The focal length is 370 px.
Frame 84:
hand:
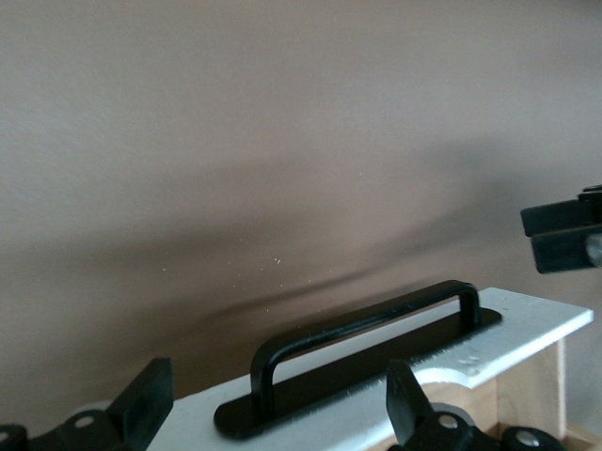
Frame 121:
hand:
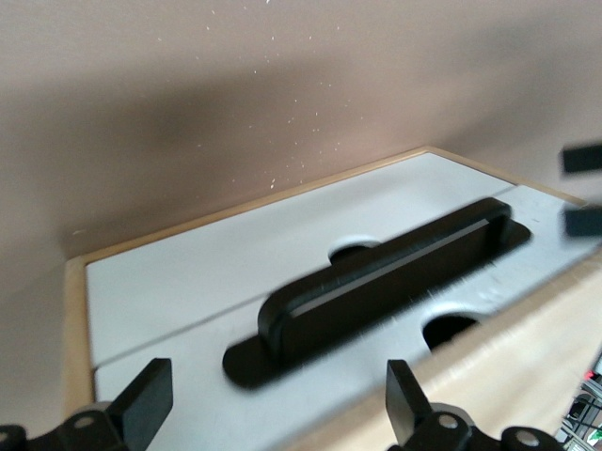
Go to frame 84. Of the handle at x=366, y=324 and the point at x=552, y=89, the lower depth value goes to the handle at x=366, y=324.
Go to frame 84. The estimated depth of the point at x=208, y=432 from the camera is 195 millimeters.
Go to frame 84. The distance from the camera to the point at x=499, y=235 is 535 millimeters.
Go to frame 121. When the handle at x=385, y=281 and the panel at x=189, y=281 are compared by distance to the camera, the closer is the handle.
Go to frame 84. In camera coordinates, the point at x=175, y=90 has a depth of 283 millimeters.
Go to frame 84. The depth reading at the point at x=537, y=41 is 533 millimeters.
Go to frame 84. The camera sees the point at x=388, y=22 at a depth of 387 millimeters.
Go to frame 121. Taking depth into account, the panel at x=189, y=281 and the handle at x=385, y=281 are 128 millimeters apart.
